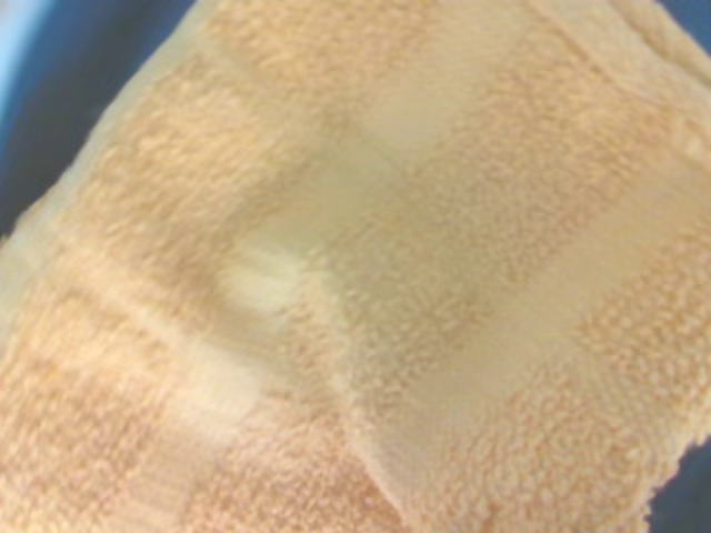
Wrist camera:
point (116,21) depth estimate: 17.2 cm
depth of point (679,492): 18.0 cm
depth of point (107,31): 17.2 cm
spatial distance point (686,514) to point (107,31): 19.9 cm
range to point (110,61): 17.2 cm
